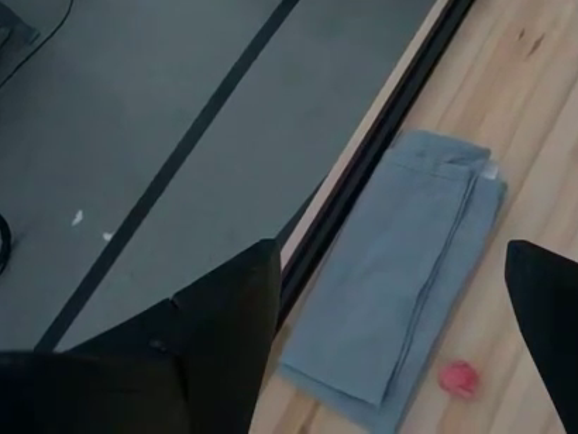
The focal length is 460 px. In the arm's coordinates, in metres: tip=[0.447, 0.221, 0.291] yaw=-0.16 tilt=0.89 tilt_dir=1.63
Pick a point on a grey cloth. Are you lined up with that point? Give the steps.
Grey cloth: at (401, 262)
Going straight down, the gripper lands at: (463, 382)
Offset right in the image ≈ -0.042 m
Offset up in the image ≈ 0.096 m
Image right, in the arm's axes = (cos(yaw), sin(yaw)) = (cos(-0.16), sin(-0.16)) = (0.987, -0.159)
Image up, in the arm's axes = (-sin(yaw), cos(yaw)) = (0.159, 0.987)
Move = offset right · image right + offset up · image up = -0.042 · (0.987, -0.159) + 0.096 · (0.159, 0.987) = (-0.026, 0.101) m
New position = tip + move = (0.447, 0.221) + (-0.026, 0.101) = (0.421, 0.322) m
Distance to move = √((-0.026)² + 0.101²) = 0.104 m
Lined up (within 0.02 m)? 0.104 ≥ 0.02, so no
